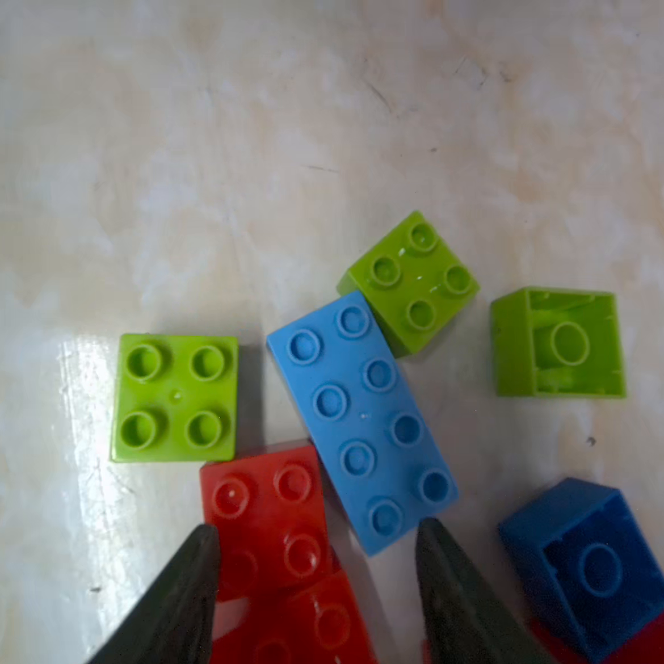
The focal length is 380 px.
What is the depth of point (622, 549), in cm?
11.2
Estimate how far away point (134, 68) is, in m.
0.138
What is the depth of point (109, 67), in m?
0.137
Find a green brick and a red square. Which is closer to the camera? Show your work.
Green brick: pixel (557, 348), depth ~ 12.4 cm
Red square: pixel (261, 492), depth ~ 10.1 cm
Compare the depths: 10.1 < 12.4
Closer to the camera: red square
